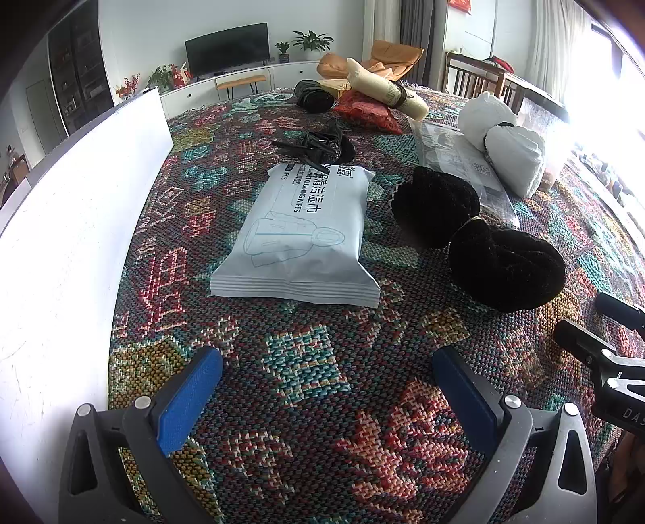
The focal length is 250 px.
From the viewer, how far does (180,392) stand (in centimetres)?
7.0

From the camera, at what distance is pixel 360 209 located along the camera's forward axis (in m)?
0.140

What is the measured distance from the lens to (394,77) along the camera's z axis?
57.96 inches

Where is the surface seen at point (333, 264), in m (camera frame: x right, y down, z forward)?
(0.004, -0.006, 0.117)

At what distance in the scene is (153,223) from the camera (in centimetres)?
17.2

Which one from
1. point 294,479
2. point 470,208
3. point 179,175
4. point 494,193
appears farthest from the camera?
point 179,175

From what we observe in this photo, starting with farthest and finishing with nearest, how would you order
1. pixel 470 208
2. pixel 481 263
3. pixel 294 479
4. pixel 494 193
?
pixel 494 193 > pixel 470 208 > pixel 481 263 > pixel 294 479

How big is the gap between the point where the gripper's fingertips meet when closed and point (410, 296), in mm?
53

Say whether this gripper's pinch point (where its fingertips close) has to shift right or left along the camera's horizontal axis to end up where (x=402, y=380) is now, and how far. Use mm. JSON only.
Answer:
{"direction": "right", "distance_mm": 36}

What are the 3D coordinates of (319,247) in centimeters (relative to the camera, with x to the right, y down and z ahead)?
(-0.3, -1.4, 11.8)

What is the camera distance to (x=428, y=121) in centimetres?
28.5

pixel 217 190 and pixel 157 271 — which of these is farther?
pixel 217 190

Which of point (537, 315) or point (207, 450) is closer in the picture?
point (207, 450)

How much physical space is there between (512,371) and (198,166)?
32.0 cm

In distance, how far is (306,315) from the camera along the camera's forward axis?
12.5 centimetres

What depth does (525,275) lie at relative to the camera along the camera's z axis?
0.095 m

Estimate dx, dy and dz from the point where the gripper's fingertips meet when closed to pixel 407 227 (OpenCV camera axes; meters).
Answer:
(0.049, -0.065, 0.011)

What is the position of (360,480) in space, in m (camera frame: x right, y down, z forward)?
(0.014, 0.084, 0.077)

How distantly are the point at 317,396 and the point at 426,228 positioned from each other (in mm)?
106

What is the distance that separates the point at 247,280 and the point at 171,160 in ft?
0.815

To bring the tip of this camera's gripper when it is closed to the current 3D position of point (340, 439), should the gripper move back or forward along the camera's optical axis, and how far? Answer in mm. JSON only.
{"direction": "back", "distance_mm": 42}

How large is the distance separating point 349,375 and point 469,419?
0.056m

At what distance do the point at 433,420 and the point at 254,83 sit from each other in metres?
2.837

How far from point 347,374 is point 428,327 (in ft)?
0.163

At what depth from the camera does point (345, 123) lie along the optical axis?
287 millimetres

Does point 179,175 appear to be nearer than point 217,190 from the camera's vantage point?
No

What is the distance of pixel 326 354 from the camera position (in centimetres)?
11.2
